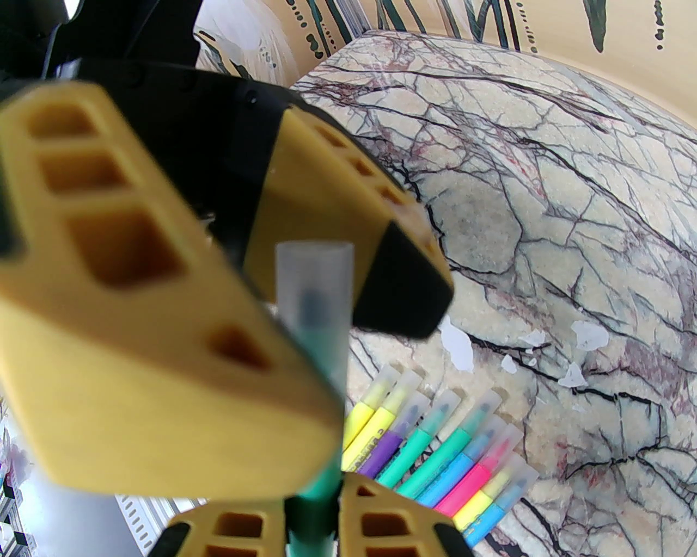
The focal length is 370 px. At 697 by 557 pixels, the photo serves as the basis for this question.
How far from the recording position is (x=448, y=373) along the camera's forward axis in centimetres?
26.1

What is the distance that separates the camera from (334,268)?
6.6 cm

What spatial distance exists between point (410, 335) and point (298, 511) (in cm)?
5.2

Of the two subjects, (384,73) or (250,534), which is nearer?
(250,534)

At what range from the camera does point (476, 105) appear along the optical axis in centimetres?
38.2

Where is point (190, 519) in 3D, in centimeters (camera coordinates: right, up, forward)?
(-2.6, -4.9, 6.0)

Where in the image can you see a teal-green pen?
(318, 478)

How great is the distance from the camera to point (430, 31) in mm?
542

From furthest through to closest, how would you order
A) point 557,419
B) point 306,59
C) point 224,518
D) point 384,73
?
point 306,59 → point 384,73 → point 557,419 → point 224,518

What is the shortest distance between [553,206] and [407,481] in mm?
270

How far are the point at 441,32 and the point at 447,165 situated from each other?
1.280ft

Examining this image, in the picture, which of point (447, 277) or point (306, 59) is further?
point (306, 59)

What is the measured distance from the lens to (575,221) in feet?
0.861

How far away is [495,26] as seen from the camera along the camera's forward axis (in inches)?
16.62

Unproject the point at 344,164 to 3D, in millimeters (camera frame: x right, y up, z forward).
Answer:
(7, 27, 82)

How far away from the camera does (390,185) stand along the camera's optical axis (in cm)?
9.1

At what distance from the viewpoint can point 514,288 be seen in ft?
0.875

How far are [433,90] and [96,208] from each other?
50.6 centimetres
